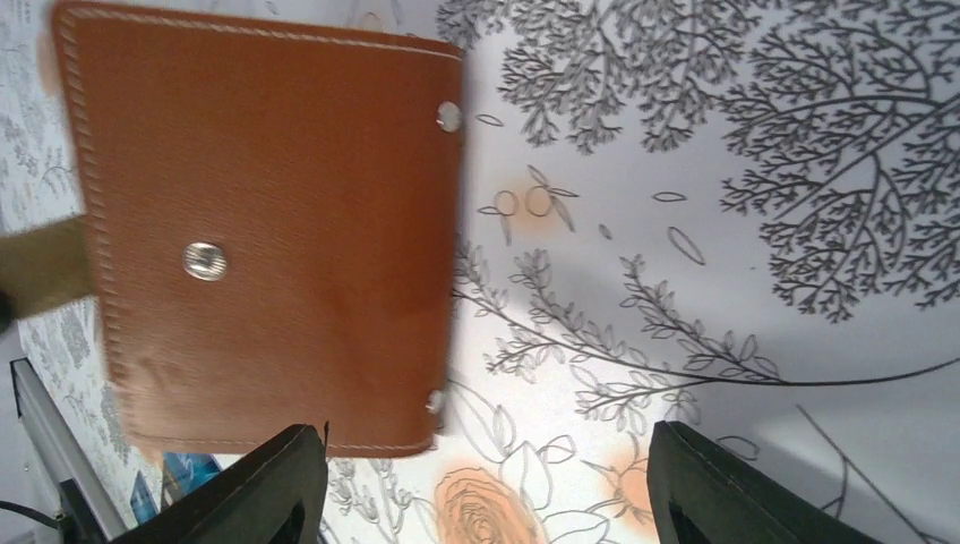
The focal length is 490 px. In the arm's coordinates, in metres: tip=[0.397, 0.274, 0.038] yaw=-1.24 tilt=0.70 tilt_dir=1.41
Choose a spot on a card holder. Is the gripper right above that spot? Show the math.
Card holder: pixel (272, 227)
Spot straight below the gripper: (555, 408)
Gap right in the picture ~ -0.052 m
Gap up in the picture ~ 0.043 m
Picture right, in the arm's axes = (cos(yaw), sin(yaw)) = (cos(-1.24), sin(-1.24)) = (0.325, -0.946)
Picture up, in the arm's axes = (-sin(yaw), cos(yaw)) = (0.946, 0.325)
Move = gap right * picture right + gap up * picture up = -0.052 * (0.325, -0.946) + 0.043 * (0.946, 0.325) = (0.024, 0.063) m
Goal = tip + move = (0.397, 0.274) + (0.024, 0.063) = (0.421, 0.337) m
Distance to move = sqrt(0.024**2 + 0.063**2) = 0.067 m
Lined up (within 0.02 m)? 0.067 >= 0.02, so no
